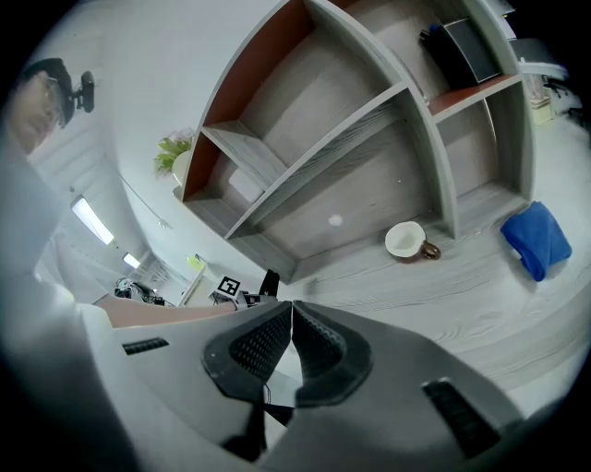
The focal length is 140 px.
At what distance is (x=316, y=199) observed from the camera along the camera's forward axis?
42.8cm

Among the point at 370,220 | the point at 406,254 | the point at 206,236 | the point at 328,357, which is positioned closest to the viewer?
the point at 328,357

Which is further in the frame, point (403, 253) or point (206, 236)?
point (206, 236)

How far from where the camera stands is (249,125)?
1.027 ft

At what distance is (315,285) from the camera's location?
488 millimetres

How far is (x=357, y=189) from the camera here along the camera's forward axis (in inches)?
14.36

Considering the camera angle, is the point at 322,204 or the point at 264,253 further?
the point at 264,253

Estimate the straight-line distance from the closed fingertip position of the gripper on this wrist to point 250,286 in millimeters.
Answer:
1501

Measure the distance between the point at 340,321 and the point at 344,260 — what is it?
0.423 metres

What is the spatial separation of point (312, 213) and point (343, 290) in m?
0.268

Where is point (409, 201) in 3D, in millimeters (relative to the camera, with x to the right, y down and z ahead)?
(327, -98, 333)

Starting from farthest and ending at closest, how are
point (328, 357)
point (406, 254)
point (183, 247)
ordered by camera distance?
point (183, 247), point (406, 254), point (328, 357)

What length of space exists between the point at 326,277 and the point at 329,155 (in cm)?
38.5

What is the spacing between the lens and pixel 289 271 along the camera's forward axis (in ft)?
2.111

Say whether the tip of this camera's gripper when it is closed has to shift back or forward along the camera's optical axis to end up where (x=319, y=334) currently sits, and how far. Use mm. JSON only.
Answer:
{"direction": "back", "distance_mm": 34}

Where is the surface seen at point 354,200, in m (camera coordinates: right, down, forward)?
(0.172, -0.104, 0.393)

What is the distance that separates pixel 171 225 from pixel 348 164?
1527mm

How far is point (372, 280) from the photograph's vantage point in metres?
0.340

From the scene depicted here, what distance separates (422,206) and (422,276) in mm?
213

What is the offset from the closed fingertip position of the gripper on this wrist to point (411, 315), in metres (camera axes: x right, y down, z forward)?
(0.243, 0.113, 0.108)

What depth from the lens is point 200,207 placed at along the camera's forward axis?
460mm

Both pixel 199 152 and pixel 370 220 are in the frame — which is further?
pixel 370 220

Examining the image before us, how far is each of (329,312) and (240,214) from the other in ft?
1.848

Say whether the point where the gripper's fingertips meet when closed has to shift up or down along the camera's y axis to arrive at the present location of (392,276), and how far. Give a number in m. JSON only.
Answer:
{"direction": "down", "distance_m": 0.050}

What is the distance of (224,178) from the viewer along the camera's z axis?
1.506 feet

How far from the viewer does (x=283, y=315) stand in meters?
0.091

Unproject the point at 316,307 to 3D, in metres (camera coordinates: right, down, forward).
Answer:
(0.014, 0.052, 0.093)
